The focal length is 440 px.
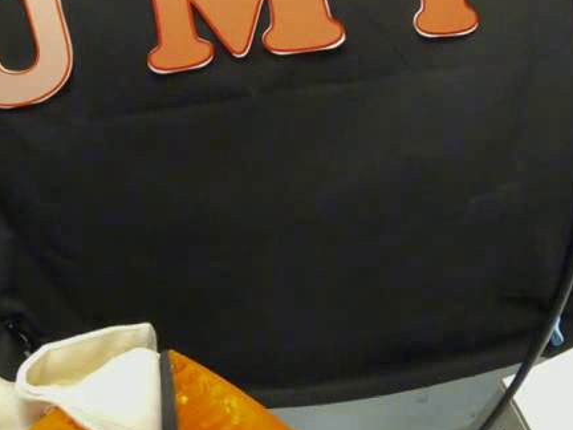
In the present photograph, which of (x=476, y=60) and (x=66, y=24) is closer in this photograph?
(x=66, y=24)

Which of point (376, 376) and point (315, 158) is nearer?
point (315, 158)

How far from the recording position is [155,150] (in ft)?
2.56

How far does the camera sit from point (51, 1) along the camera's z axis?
24.28 inches

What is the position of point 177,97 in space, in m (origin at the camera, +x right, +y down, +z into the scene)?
(-0.197, -0.247, 0.737)

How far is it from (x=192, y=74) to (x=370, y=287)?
25.87 inches

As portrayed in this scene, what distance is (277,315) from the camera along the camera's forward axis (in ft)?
3.22

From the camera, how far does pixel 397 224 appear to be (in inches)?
35.85

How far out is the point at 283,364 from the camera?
1.06 m

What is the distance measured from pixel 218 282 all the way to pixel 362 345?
0.44 metres

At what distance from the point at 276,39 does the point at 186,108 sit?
0.23m

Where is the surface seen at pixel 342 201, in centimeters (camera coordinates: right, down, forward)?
(11.7, -3.0, 86.9)

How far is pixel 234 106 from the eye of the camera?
2.487ft

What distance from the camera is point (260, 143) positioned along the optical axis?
0.80m

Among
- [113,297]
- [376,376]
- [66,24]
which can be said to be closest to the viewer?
[66,24]

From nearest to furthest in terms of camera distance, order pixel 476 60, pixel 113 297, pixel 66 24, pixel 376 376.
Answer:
1. pixel 66 24
2. pixel 476 60
3. pixel 113 297
4. pixel 376 376

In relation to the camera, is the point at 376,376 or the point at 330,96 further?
the point at 376,376

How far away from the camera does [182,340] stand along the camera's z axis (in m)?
0.99

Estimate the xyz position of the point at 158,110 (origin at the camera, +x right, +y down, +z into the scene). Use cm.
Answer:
(-23.5, -22.1, 74.4)

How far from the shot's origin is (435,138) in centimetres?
83.6

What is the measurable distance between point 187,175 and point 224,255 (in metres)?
0.21

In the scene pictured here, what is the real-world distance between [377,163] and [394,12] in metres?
0.34

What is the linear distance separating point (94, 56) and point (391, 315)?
0.95 meters
